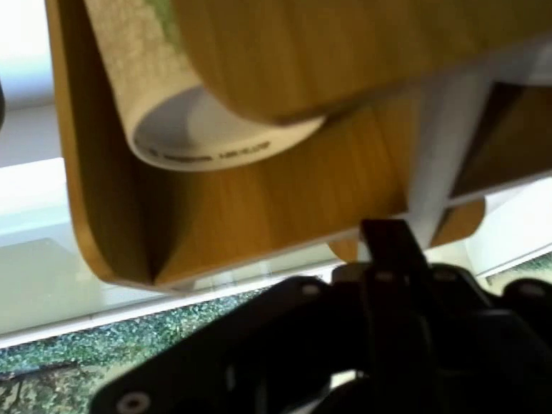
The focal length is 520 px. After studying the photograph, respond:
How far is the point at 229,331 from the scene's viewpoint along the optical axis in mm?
104

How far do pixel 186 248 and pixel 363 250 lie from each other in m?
0.076

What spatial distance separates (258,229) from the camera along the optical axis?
19.8 cm

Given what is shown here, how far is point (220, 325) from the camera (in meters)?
0.107

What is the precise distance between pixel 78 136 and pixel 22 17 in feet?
2.146

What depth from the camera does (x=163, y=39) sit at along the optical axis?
12.8 centimetres

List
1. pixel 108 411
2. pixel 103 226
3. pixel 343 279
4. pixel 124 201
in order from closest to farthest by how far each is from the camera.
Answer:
pixel 108 411 < pixel 343 279 < pixel 103 226 < pixel 124 201

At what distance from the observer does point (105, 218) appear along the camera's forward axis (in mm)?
169

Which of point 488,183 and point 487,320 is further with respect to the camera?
point 488,183

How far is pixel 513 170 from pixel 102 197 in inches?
5.47

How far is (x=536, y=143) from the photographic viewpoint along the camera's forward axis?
18.0cm

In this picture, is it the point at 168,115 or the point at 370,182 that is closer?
the point at 168,115

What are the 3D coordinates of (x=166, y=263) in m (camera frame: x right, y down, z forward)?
(-0.041, 0.021, 0.200)

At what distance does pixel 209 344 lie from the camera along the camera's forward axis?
0.101 meters

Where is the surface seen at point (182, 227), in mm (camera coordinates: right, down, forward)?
(-36, 8, 201)

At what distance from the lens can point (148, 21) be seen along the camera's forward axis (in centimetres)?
13.0

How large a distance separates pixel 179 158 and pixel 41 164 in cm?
76.8
